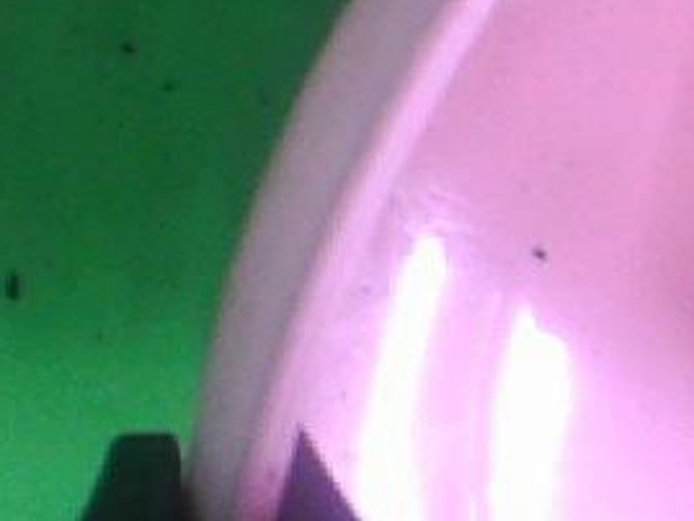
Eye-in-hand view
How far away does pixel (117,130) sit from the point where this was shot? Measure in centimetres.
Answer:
about 14.7 cm
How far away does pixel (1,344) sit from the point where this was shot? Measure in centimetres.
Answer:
about 15.1 cm
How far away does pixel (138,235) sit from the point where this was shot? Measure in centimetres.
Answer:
about 15.3 cm
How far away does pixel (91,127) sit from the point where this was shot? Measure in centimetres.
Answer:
about 14.5 cm
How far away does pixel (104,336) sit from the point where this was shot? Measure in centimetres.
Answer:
about 15.7 cm
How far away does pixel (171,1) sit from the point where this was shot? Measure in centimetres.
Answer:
about 14.3 cm
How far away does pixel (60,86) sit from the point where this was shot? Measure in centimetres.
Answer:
about 14.1 cm
